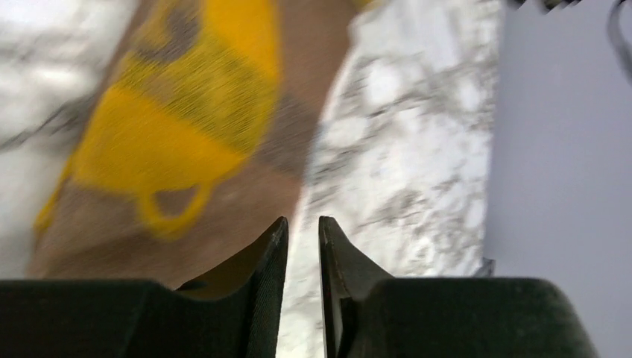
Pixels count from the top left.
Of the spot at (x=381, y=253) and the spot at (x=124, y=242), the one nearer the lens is the spot at (x=124, y=242).
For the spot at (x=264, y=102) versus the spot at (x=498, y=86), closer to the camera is the spot at (x=264, y=102).
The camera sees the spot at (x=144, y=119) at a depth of fourteen centimetres.
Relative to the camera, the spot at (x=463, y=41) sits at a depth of forty-five centimetres.
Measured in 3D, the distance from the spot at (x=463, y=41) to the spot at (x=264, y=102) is thirty-eight centimetres.
